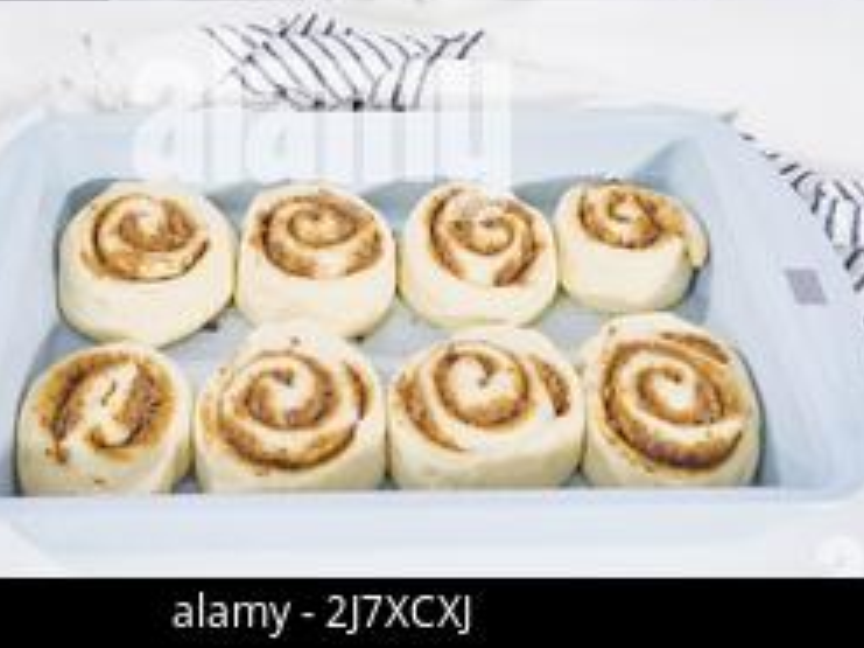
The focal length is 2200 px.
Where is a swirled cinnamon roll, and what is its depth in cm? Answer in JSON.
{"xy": [292, 415], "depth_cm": 88.8}
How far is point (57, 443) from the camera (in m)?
0.881
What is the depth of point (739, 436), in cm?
88.1
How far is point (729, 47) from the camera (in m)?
1.153
